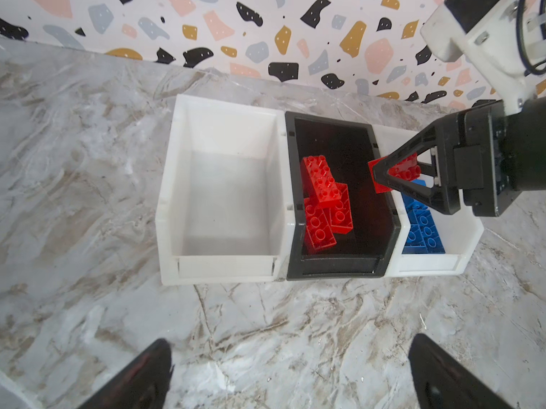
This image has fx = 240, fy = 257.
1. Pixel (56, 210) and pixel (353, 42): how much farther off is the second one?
Approximately 15.0 cm
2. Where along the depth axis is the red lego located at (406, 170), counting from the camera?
Approximately 23.9 cm
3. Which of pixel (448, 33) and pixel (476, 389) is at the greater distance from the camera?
Pixel (448, 33)
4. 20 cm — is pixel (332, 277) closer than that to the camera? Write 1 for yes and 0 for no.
0
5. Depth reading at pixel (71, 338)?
Approximately 22.4 cm
